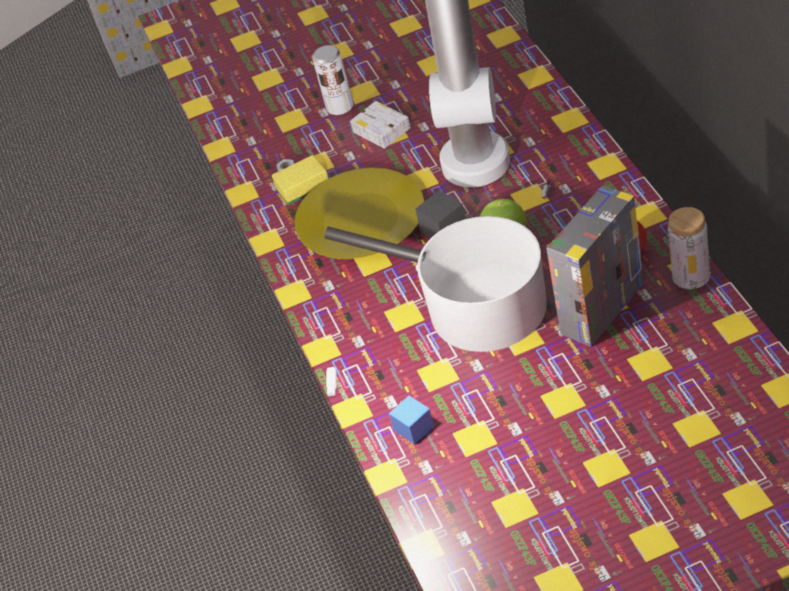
Depth reading at pixel (467, 243)?
273 cm from the camera.

What depth does the camera see the box at (380, 124) at?
305 cm or so.

From the camera's point of view, is the block at (411, 419) or the can at (333, 80) farther away?
The can sits farther back.

What is the depth value of pixel (694, 255)?
Around 259 cm.

camera to pixel (629, 271) distance pls
Approximately 262 cm.

